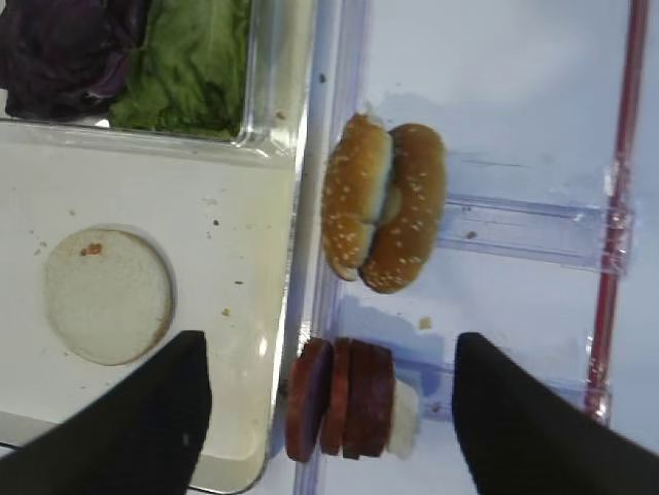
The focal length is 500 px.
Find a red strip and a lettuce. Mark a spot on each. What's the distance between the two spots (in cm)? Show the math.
Red strip: pixel (619, 217), depth ≈ 30.2 cm
Lettuce: pixel (188, 67), depth ≈ 30.6 cm
Gap across the image ≈ 27.3 cm
Depth gap = 30.6 − 30.2 = 0.4 cm
Distance = √(gap across the image² + depth gap²) = √(27.3² + 0.4²) = 27.3 cm
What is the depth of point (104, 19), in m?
0.309
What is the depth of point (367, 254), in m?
0.243
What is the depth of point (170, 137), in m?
0.340
